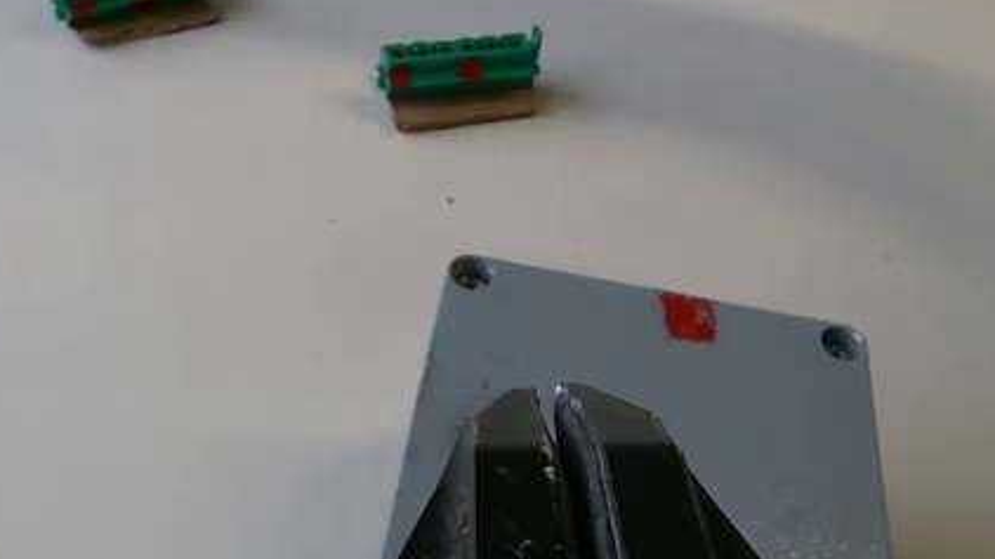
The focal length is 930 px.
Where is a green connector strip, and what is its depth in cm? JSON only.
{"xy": [420, 69], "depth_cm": 26.1}
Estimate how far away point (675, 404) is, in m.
0.152
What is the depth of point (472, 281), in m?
0.169
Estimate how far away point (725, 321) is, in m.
0.166
